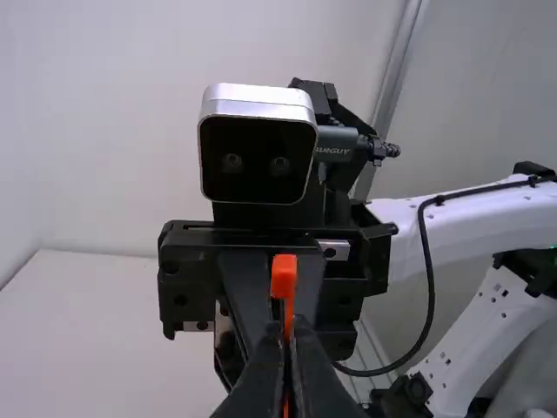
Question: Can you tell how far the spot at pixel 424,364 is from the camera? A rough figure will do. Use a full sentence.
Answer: The range from the camera to the spot at pixel 424,364 is 43 cm.

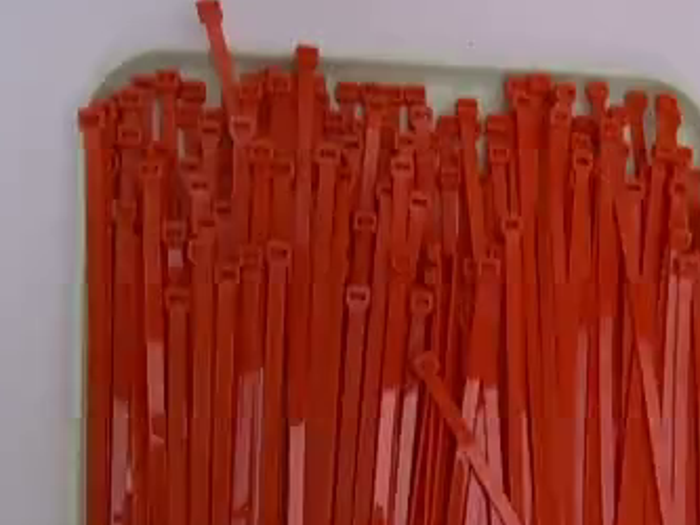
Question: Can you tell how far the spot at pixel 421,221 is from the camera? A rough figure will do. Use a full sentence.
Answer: The range from the camera to the spot at pixel 421,221 is 33 cm.

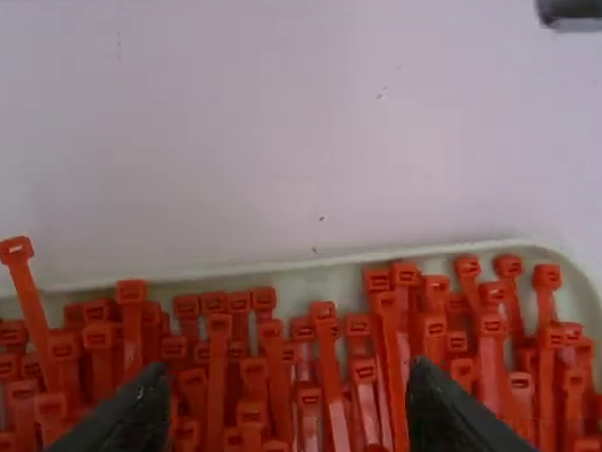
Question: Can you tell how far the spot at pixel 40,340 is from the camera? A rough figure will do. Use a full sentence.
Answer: The range from the camera to the spot at pixel 40,340 is 14 cm.

